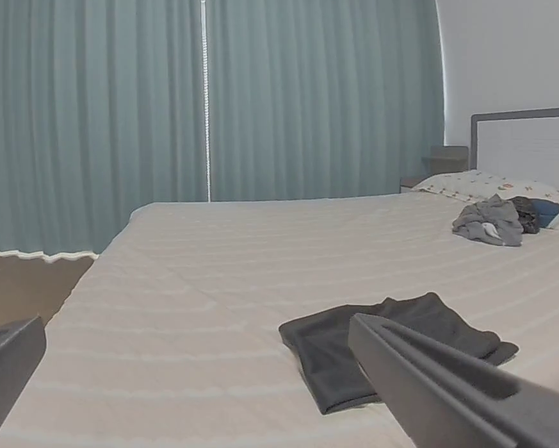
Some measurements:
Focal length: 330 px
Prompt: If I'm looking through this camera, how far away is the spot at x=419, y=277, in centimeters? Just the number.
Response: 78.4

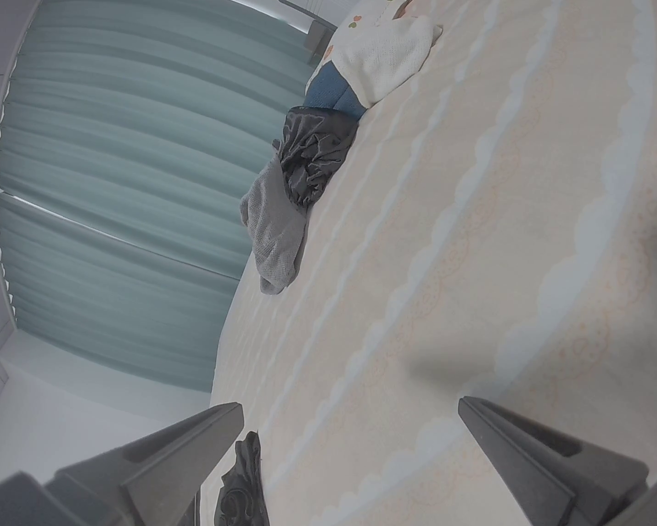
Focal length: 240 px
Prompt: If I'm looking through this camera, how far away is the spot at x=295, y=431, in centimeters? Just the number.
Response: 20.2

